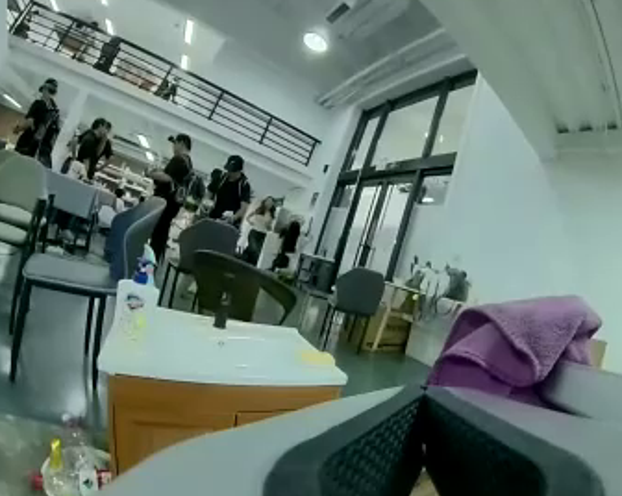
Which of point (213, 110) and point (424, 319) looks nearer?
point (424, 319)

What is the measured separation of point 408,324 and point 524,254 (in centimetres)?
150.3

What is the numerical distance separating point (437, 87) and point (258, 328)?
5417 millimetres

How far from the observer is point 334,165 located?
6.361 meters

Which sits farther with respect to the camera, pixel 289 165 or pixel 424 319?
pixel 289 165

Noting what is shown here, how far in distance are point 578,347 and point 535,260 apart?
2.690m

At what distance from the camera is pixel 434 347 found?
8.551ft

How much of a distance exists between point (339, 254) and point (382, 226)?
1.153m

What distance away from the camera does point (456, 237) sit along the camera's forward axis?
293.3 cm

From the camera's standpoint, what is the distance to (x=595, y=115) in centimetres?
147.0

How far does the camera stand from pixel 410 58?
4.551 m

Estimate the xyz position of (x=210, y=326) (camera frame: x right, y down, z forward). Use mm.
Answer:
(-346, 258, 972)

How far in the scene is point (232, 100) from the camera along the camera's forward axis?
622.9cm

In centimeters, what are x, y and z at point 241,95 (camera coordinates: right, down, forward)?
(-175.1, -341.4, 627.4)

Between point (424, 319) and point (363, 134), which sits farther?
point (363, 134)

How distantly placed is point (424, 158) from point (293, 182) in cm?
352.4

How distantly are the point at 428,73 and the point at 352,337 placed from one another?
479.5cm

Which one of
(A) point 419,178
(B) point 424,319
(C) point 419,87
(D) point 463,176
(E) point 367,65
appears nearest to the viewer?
(B) point 424,319

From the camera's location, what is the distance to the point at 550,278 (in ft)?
6.073

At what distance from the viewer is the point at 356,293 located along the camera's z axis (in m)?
2.464

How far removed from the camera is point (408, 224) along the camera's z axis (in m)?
4.207

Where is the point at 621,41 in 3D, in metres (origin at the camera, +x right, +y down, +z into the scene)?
(1.821, -1.428, 0.795)

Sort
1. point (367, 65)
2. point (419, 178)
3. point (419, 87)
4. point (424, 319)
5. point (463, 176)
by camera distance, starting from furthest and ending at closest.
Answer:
point (367, 65) > point (419, 87) > point (419, 178) > point (463, 176) > point (424, 319)
